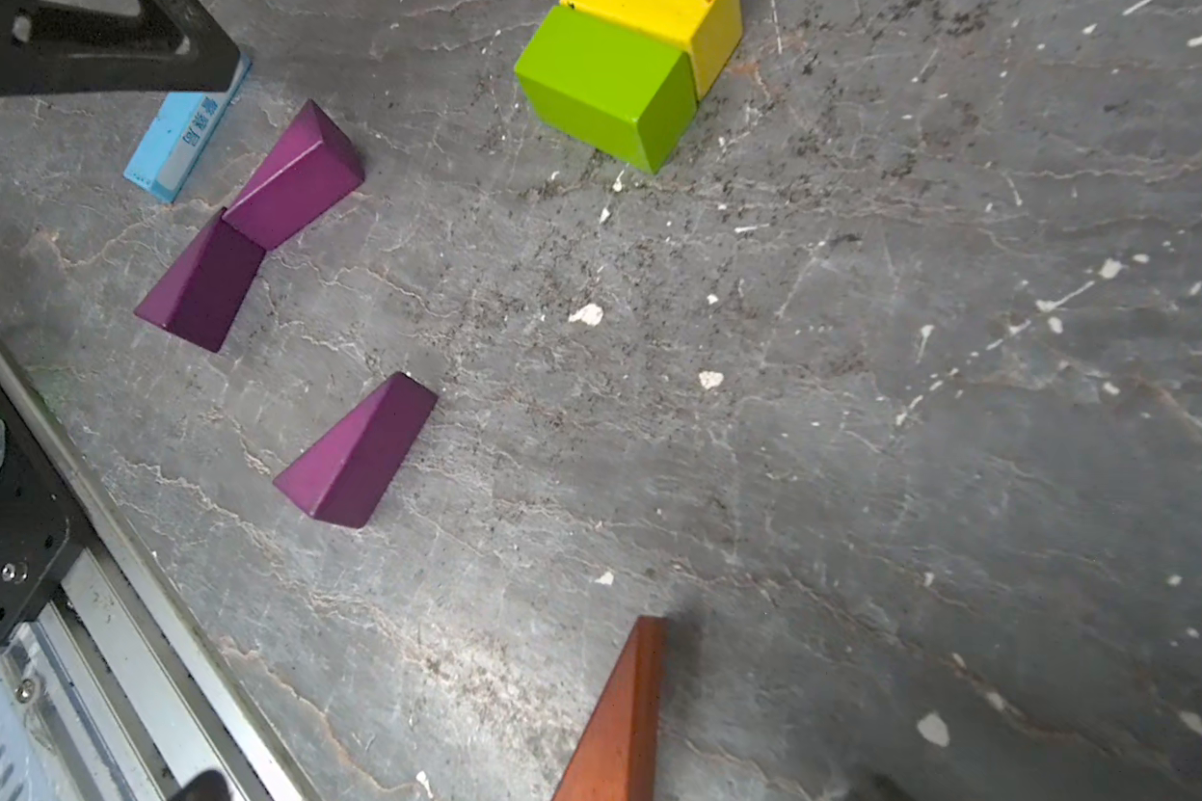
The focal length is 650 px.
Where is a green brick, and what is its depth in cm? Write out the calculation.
Position in the image: (606, 83)
Edge pixels: (527, 47), (689, 122)
Apparent span = sqrt((689 - 527)^2 + (122 - 47)^2) = 179 px
Actual span ≈ 6.6 cm
Distance = focal length * actual span / apparent span = 650 * 6.6 / 179 = 24.0 cm
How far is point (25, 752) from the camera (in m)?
0.286
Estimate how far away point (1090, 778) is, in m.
0.160
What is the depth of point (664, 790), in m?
0.193
